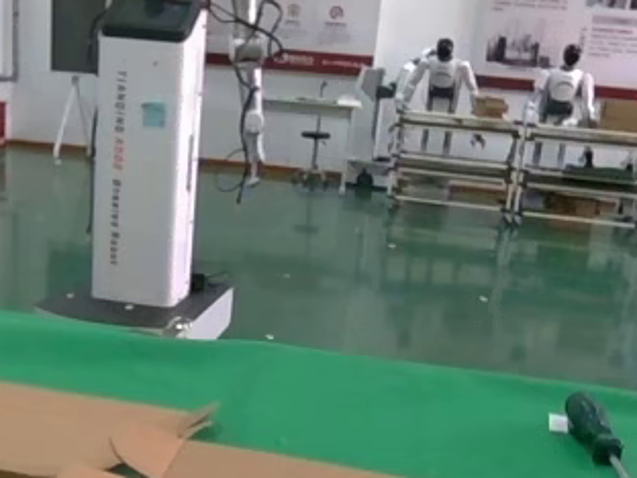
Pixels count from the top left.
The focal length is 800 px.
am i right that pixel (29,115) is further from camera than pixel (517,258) yep
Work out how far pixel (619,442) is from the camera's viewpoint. approximately 2.1 ft
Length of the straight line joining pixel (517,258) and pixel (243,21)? approximately 9.4 ft
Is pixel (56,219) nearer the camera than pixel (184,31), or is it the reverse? pixel (184,31)
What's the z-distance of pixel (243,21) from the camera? approximately 8.9 ft
